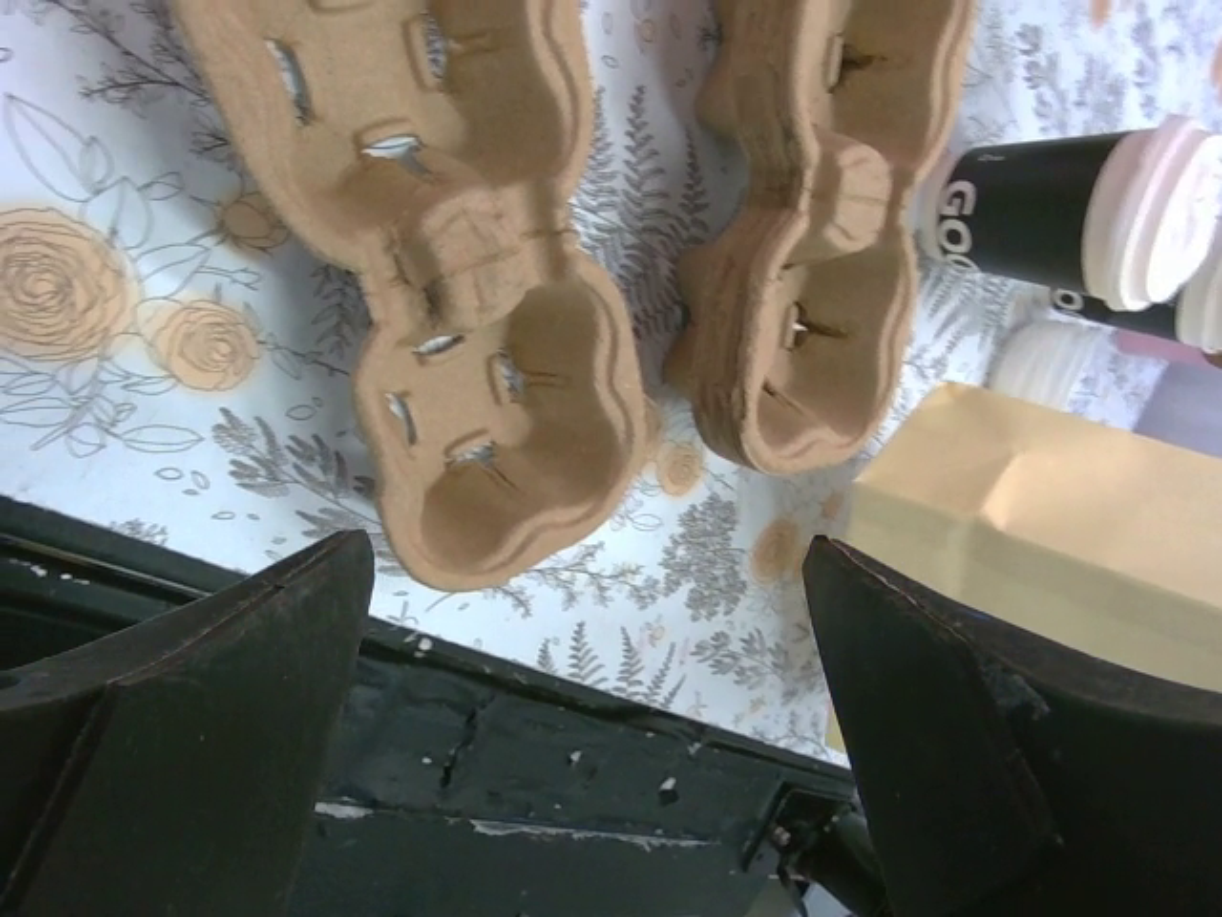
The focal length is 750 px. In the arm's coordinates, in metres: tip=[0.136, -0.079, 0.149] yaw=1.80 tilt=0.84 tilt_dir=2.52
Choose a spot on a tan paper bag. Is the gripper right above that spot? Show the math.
Tan paper bag: at (1066, 526)
Where the gripper would land: (390, 440)
Offset right in the picture ≈ 0.248 m
Offset up in the picture ≈ -0.064 m
Picture right, in the arm's axes = (cos(yaw), sin(yaw)) = (cos(1.80), sin(1.80)) = (-0.227, 0.974)
Picture up, in the arm's axes = (-sin(yaw), cos(yaw)) = (-0.974, -0.227)
Move = offset right · picture right + offset up · picture up = 0.248 · (-0.227, 0.974) + (-0.064) · (-0.974, -0.227) = (0.006, 0.256) m
Target = tip + move = (0.136, -0.079) + (0.006, 0.256) = (0.142, 0.177) m
Distance to move = √(0.006² + 0.256²) = 0.256 m
Lined up (within 0.02 m)? 0.256 ≥ 0.02, so no
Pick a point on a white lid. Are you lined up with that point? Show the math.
White lid: at (1152, 214)
Where the gripper would land: (390, 440)
Offset right in the picture ≈ 0.326 m
Offset up in the picture ≈ 0.059 m
Picture right, in the arm's axes = (cos(yaw), sin(yaw)) = (cos(1.80), sin(1.80)) = (-0.227, 0.974)
Picture up, in the arm's axes = (-sin(yaw), cos(yaw)) = (-0.974, -0.227)
Move = offset right · picture right + offset up · picture up = 0.326 · (-0.227, 0.974) + 0.059 · (-0.974, -0.227) = (-0.131, 0.304) m
Target = tip + move = (0.136, -0.079) + (-0.131, 0.304) = (0.005, 0.225) m
Distance to move = √((-0.131)² + 0.304²) = 0.331 m
Lined up (within 0.02 m)? 0.331 ≥ 0.02, so no
